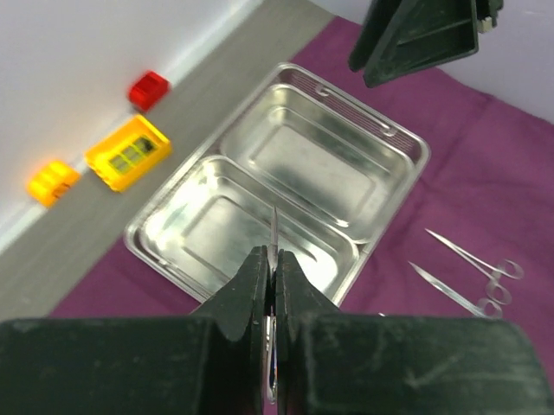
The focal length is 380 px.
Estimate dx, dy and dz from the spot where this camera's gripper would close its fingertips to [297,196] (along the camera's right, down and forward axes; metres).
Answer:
(0.032, -0.034, 0.388)

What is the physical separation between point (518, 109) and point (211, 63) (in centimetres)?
53.7

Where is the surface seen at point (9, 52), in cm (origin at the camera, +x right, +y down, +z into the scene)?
(-27.7, -16.1, 38.4)

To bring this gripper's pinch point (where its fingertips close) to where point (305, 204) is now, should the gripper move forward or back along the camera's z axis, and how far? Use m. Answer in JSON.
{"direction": "forward", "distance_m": 0.385}

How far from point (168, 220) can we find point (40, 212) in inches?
7.25

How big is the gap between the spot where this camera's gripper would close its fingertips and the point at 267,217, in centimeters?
37.0

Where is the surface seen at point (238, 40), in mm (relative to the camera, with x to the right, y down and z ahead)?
(-67, -293, 654)

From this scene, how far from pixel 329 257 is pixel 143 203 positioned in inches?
10.57

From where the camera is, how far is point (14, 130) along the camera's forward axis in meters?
0.440

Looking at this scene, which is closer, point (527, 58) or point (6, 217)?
point (6, 217)

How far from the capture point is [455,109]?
0.630 meters

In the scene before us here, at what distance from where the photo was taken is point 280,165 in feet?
1.821

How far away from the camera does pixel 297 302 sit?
0.088m

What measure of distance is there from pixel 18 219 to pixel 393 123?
0.534m

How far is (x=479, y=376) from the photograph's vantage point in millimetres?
31

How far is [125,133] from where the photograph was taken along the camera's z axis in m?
0.544

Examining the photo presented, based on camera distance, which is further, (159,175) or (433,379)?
(159,175)

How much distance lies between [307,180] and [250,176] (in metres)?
0.095

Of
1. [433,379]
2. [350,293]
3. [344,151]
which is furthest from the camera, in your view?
[344,151]

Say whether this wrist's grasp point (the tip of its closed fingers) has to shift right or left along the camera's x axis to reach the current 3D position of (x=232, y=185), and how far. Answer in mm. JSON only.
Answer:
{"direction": "left", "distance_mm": 60}

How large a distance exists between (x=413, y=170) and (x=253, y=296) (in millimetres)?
464

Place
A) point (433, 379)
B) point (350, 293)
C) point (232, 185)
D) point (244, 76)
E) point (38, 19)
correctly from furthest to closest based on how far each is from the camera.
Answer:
point (244, 76) > point (232, 185) > point (350, 293) > point (38, 19) > point (433, 379)

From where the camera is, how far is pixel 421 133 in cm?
60.5

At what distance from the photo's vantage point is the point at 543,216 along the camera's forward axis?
0.563 m

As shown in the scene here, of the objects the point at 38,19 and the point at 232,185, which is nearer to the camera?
the point at 38,19

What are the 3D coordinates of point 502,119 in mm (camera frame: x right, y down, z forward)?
(381, -148, 628)

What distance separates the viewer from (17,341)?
32 millimetres
